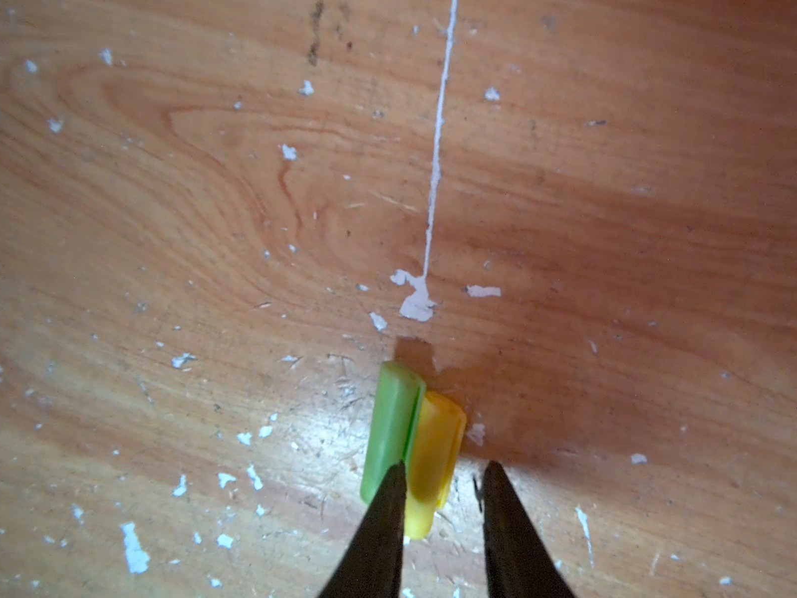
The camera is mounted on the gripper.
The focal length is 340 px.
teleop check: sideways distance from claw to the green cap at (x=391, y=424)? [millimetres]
left: 15 millimetres

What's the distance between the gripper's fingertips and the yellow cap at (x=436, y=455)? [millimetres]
approximately 7 millimetres

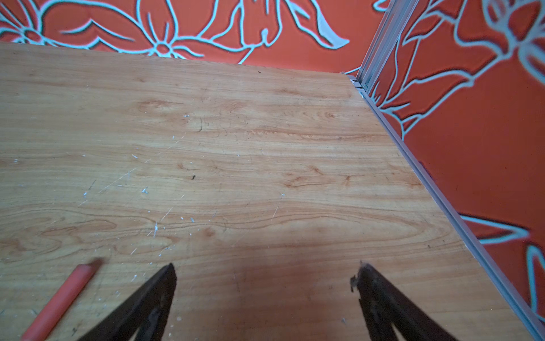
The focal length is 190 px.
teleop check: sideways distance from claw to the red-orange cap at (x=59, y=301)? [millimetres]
left: 135 millimetres

